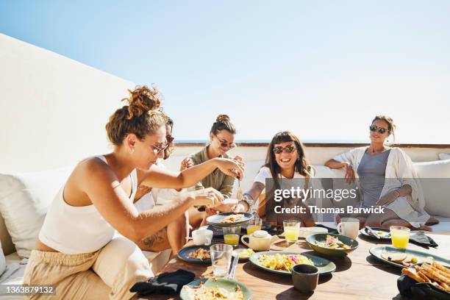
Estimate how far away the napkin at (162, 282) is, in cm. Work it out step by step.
Edges: (130, 291), (195, 277)
Physical size ≈ 24.1 cm
Apparent size = √((195 − 130)² + (291 − 277)²) = 66 px
Focal length ≈ 270 px
Depth = focal length × physical size ÷ apparent size = 270 × 24.1 ÷ 66 = 98.6 cm
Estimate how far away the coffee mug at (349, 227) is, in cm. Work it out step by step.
Edges: (337, 227), (359, 227)
Physical size ≈ 13.8 cm
Apparent size = 359 − 337 = 22 px
Depth = focal length × physical size ÷ apparent size = 270 × 13.8 ÷ 22 = 169.4 cm
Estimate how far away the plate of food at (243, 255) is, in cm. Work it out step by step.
Edges: (233, 252), (254, 252)
Physical size ≈ 10.5 cm
Apparent size = 254 − 233 = 21 px
Depth = focal length × physical size ÷ apparent size = 270 × 10.5 ÷ 21 = 135.0 cm
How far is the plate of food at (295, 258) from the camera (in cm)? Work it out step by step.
Edges: (248, 260), (335, 267)
Physical size ≈ 39.3 cm
Apparent size = √((335 − 248)² + (267 − 260)²) = 87 px
Depth = focal length × physical size ÷ apparent size = 270 × 39.3 ÷ 87 = 122.0 cm
